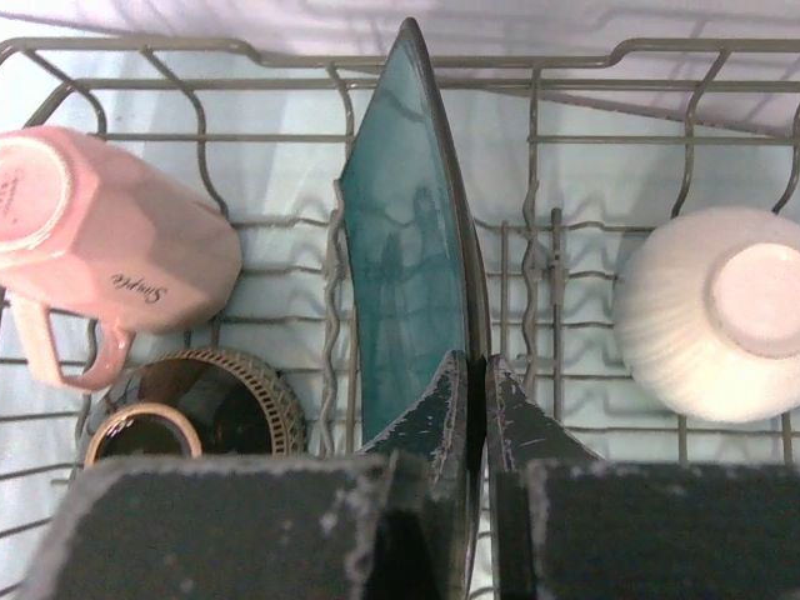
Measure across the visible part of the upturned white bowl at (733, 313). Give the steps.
True size ≈ 10.8 cm
Edges: (731, 206), (731, 421)
Apparent size = 421 - 206 = 215 px
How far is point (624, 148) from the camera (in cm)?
33.2
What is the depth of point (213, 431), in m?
0.25
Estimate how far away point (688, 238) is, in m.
0.27
